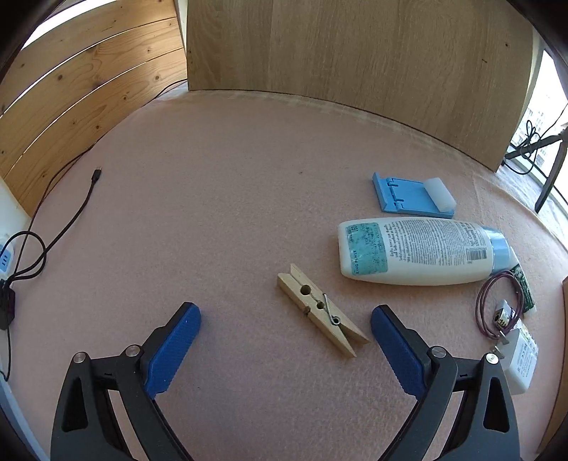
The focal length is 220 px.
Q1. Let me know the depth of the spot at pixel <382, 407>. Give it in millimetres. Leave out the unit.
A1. 83

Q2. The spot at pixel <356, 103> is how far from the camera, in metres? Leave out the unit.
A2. 0.247

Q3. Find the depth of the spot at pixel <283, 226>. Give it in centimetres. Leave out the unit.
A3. 14.4

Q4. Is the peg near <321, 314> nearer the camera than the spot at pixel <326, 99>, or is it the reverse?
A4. peg near <321, 314>

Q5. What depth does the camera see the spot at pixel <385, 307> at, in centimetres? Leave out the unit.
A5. 10.2

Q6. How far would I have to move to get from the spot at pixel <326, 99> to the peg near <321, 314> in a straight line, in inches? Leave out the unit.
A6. 11.3

